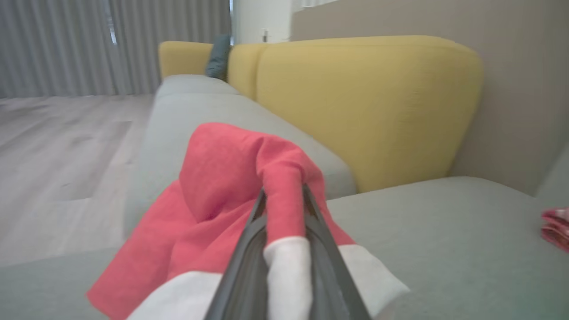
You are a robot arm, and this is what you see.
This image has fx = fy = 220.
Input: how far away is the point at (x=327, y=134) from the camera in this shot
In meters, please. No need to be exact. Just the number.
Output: 0.77
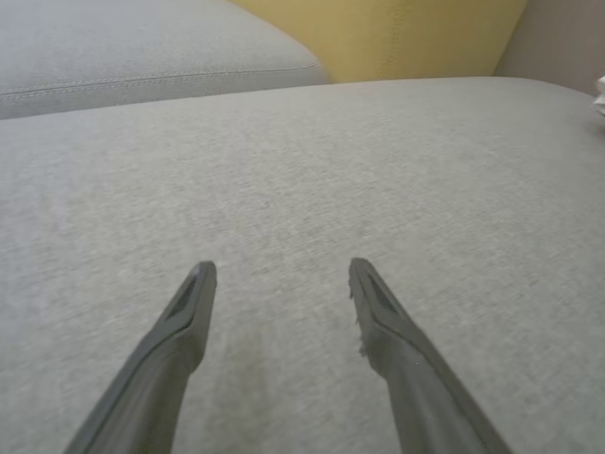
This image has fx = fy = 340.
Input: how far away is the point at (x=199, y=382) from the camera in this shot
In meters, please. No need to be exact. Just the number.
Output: 0.10
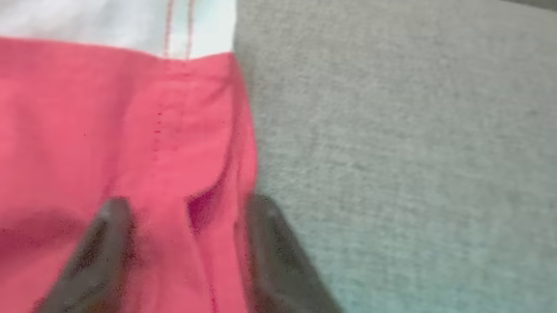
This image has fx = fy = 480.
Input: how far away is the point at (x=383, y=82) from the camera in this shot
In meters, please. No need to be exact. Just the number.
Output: 0.13
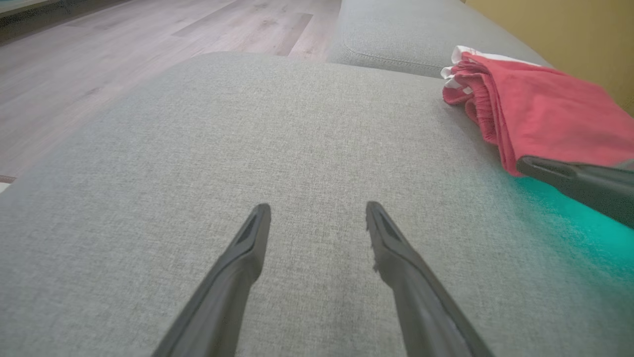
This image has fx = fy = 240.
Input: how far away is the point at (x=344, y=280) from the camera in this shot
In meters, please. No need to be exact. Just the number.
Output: 0.13
